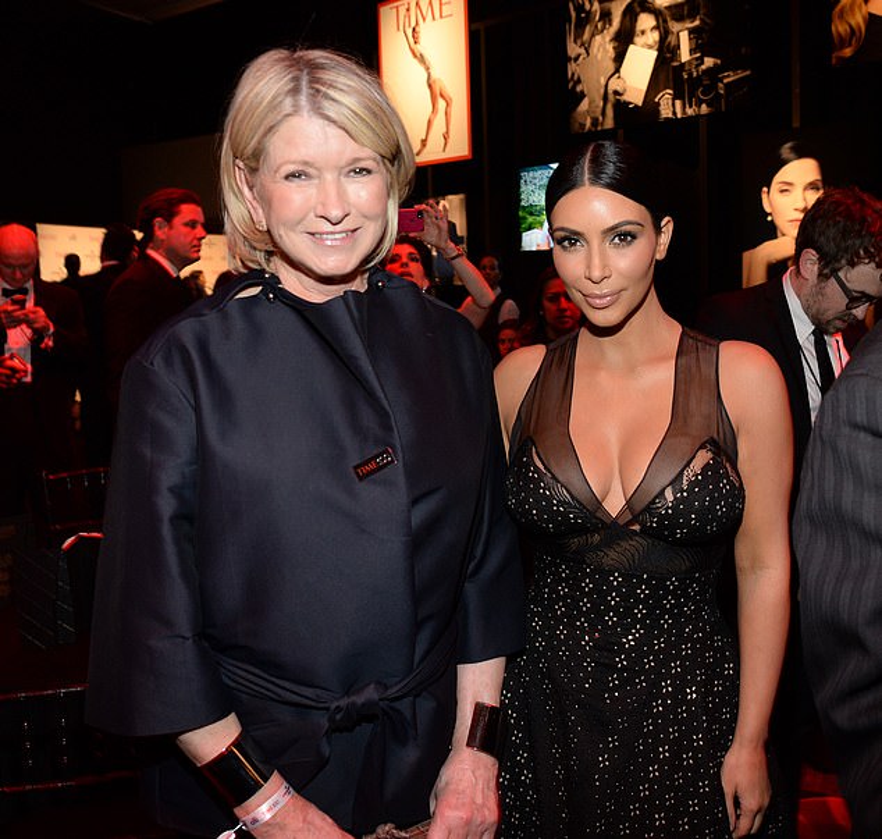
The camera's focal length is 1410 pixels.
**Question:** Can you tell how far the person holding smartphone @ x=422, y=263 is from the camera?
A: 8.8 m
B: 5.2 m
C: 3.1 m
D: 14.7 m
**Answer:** C

